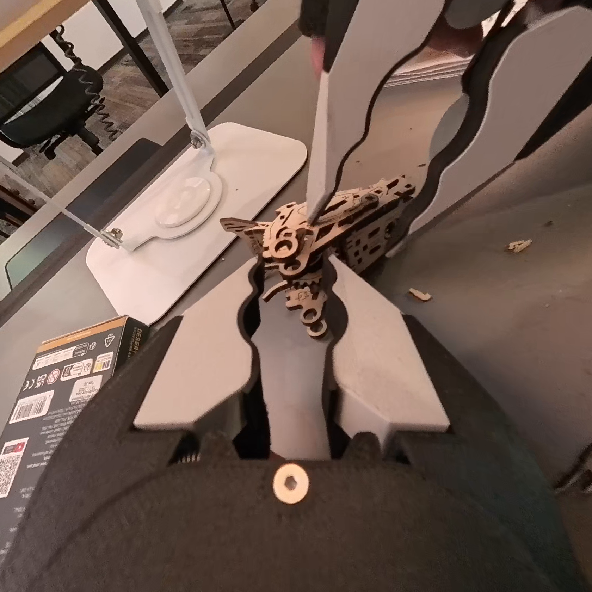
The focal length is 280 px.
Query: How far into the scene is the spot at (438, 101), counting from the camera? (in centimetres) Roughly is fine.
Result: 23
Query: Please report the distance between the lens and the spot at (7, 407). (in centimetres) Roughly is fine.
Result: 25
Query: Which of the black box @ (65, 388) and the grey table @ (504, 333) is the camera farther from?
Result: black box
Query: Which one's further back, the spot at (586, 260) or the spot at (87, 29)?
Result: spot at (87, 29)
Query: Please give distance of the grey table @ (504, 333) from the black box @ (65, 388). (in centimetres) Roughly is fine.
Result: 27
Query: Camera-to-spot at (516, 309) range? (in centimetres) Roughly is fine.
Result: 15
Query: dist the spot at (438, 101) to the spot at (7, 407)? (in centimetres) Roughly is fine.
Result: 45
